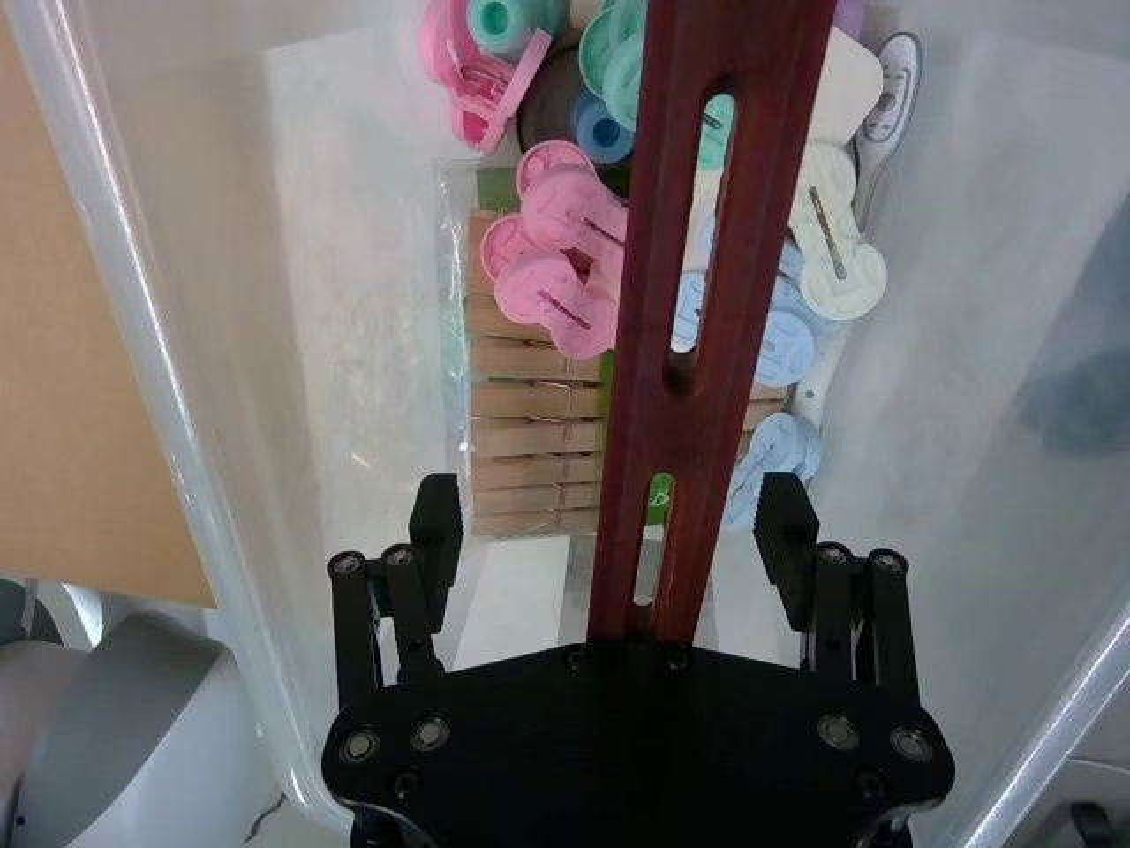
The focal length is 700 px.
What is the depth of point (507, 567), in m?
0.29
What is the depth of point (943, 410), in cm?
26.4
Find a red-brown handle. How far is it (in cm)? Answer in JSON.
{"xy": [717, 299], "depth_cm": 9.9}
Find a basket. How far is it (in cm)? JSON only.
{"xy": [161, 352], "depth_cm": 12.4}
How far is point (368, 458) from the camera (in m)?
0.29
